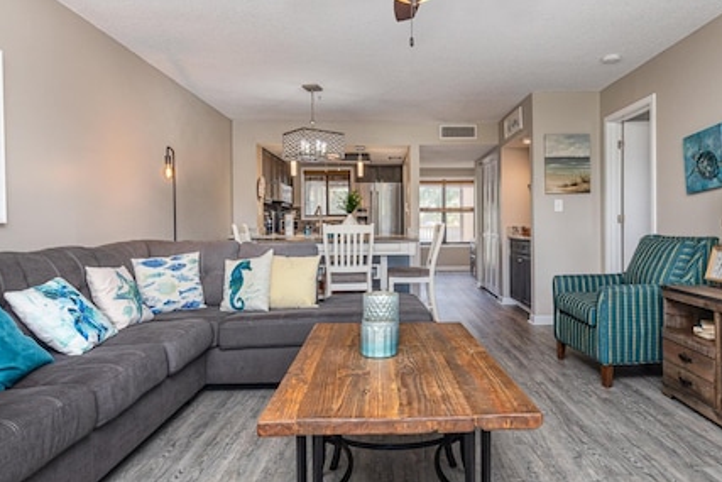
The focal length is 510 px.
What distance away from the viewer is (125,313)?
10.1 feet

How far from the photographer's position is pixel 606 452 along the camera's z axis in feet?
7.84

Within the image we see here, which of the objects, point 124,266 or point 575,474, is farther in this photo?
point 124,266

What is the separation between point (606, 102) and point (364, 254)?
9.94ft

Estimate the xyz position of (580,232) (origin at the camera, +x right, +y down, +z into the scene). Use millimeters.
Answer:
(2369, -94, 5297)

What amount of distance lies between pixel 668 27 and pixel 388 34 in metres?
2.04

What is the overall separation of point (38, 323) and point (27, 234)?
0.88 meters

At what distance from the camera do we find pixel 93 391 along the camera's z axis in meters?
2.02

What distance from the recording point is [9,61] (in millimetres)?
2831

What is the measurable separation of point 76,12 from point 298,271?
7.34 feet

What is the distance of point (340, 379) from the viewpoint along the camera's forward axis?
1.71 m

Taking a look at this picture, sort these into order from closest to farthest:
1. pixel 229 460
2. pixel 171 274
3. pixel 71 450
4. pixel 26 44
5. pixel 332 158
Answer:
pixel 71 450 < pixel 229 460 < pixel 26 44 < pixel 171 274 < pixel 332 158

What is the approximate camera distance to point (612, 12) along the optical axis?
3.23 metres

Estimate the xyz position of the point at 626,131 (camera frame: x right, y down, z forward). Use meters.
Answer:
(2.73, -1.13, 5.00)

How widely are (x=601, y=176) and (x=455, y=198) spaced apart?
631 cm

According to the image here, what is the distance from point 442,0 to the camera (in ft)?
10.2

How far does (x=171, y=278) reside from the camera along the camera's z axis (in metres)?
3.60

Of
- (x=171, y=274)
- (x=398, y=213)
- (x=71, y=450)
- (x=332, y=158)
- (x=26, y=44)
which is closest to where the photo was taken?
(x=71, y=450)

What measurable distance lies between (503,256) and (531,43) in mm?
3642

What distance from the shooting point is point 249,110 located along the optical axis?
622 centimetres

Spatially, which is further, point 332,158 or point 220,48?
point 332,158

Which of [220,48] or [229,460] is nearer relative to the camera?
[229,460]

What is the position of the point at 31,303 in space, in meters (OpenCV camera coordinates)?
(-1.49, 0.28, 2.42)
